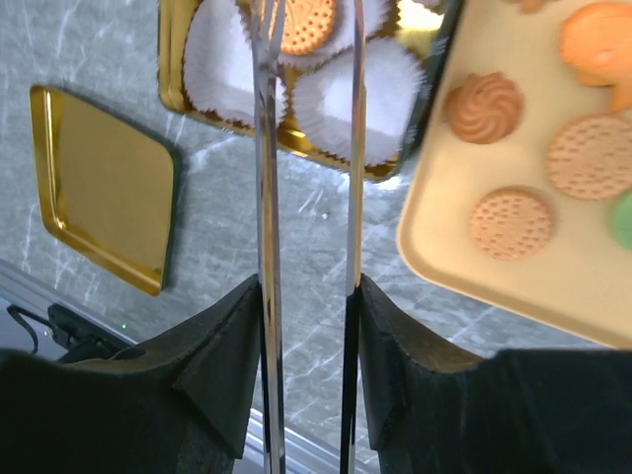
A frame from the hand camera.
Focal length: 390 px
1. Determine if the tray near (106, 177) is positioned left of the end effector. (Y/N)
Y
2. What is the depth gap between the gripper fingertips and the tray near (106, 177), along the approach direction only? Give it in cm.
21.0 centimetres
